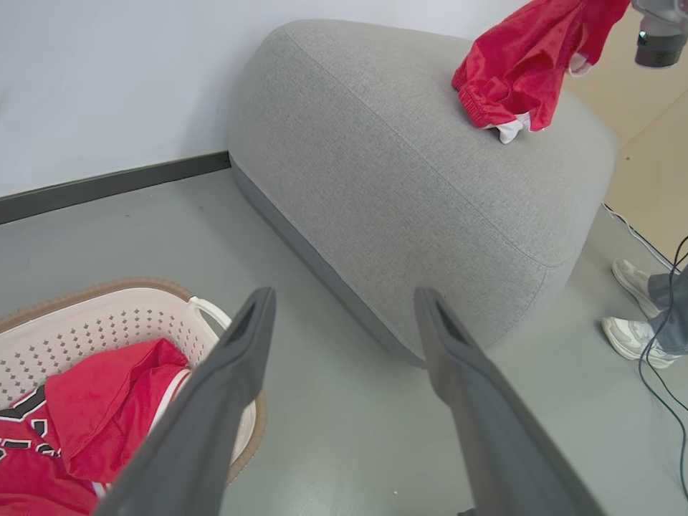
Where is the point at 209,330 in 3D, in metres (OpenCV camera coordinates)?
(-0.148, 0.080, 0.390)

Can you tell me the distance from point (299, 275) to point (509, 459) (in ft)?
1.978

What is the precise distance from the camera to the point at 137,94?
0.475 meters

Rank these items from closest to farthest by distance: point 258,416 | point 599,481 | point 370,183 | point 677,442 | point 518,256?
point 258,416
point 518,256
point 370,183
point 599,481
point 677,442

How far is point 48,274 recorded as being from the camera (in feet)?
1.528

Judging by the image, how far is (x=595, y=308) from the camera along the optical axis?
1021mm

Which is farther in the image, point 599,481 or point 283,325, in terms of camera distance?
point 599,481

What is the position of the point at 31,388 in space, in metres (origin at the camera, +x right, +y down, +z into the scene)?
(-0.332, 0.139, 0.366)

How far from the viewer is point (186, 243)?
1.944 feet

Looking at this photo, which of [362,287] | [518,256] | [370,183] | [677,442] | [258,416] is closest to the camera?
[258,416]

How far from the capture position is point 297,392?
52.5cm

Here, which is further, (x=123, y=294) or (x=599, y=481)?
(x=599, y=481)

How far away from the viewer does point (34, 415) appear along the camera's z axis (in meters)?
0.352

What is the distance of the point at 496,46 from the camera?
44.4 centimetres

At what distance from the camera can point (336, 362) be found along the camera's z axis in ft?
1.914

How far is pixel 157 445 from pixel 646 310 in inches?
58.60

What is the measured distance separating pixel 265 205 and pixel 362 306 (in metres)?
0.245

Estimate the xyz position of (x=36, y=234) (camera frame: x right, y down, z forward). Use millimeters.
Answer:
(-434, -33, 487)

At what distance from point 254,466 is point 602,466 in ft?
2.276

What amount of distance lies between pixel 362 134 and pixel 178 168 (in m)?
0.372

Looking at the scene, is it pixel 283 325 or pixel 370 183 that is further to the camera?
pixel 283 325

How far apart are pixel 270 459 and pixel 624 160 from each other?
5.860 feet

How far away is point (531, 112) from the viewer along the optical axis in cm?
45.5
